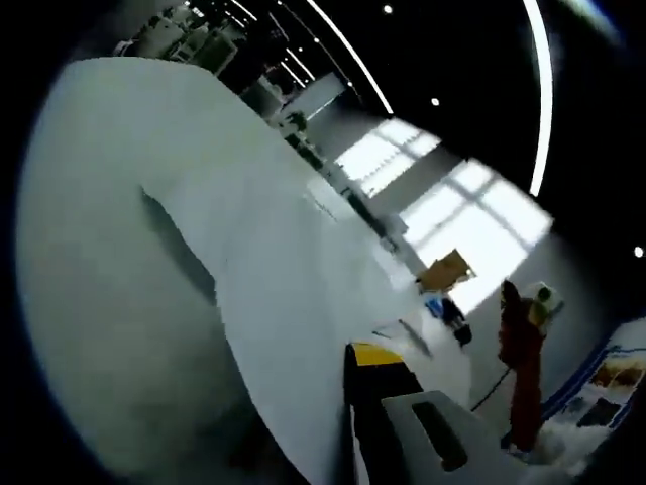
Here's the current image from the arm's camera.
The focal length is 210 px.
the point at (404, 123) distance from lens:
12.8 ft
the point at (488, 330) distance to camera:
5.9 ft
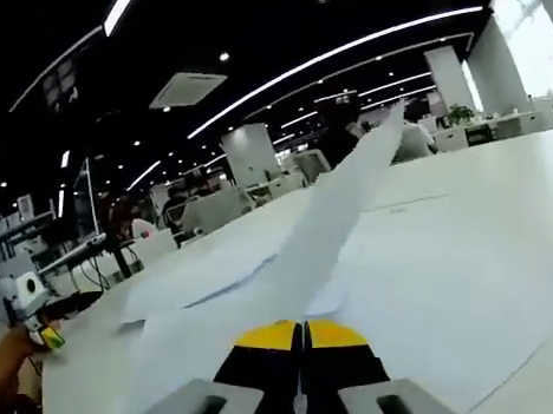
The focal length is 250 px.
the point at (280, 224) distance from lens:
1.9 ft
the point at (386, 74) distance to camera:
16.5 ft
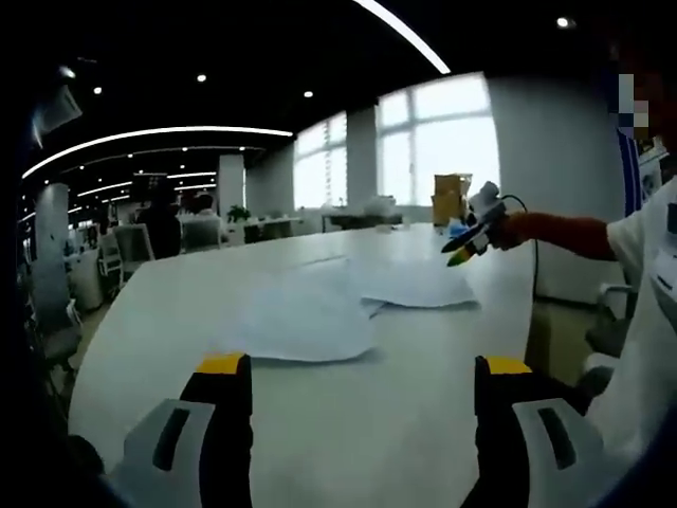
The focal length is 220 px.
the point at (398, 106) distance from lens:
8.8 ft
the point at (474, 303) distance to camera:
1.1 ft
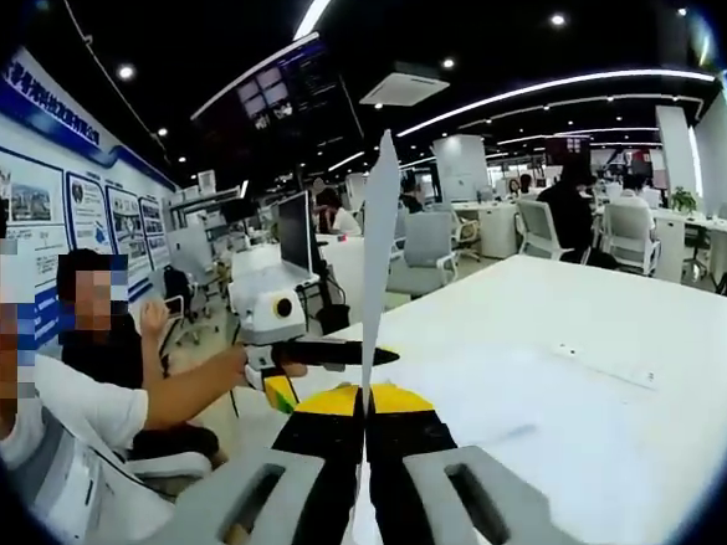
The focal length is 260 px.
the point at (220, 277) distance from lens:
12.1 ft
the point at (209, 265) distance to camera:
12.7 ft
